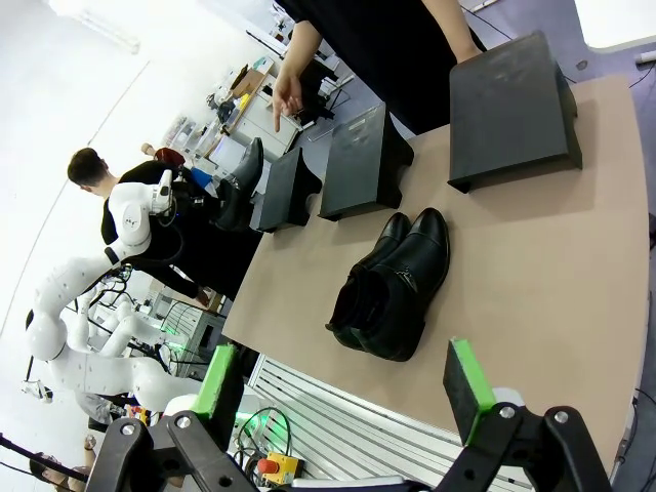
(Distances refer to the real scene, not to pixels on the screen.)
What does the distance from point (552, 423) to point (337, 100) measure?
14.062 feet

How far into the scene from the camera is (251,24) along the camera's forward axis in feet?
12.829

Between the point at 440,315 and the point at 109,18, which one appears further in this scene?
the point at 109,18

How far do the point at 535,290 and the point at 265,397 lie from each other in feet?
2.947

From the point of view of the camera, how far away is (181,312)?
2426 millimetres

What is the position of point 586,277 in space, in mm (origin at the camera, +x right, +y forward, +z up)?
(321, 385, -30)

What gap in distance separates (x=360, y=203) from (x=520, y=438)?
0.706 m

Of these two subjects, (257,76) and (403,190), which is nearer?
(403,190)

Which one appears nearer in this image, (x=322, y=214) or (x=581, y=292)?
(x=581, y=292)

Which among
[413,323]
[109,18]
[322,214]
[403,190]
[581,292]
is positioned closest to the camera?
[581,292]

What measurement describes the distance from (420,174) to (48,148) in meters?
5.260

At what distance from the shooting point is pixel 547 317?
41.0cm

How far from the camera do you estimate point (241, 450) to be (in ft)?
3.142

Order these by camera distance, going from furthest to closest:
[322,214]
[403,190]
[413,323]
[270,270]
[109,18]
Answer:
[109,18] > [270,270] > [322,214] > [403,190] > [413,323]

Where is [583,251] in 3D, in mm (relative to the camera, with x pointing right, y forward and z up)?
(330, 403, 2)

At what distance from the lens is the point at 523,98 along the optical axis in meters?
0.479

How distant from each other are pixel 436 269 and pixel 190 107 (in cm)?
498.9

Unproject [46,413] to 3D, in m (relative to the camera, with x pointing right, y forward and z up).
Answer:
(-3.104, 2.957, -1.760)

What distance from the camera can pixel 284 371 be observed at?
108.4 cm

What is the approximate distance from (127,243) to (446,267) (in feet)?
2.619

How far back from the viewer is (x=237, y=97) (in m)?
3.860

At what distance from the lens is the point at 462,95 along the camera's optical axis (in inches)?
23.13

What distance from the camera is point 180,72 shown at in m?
4.320
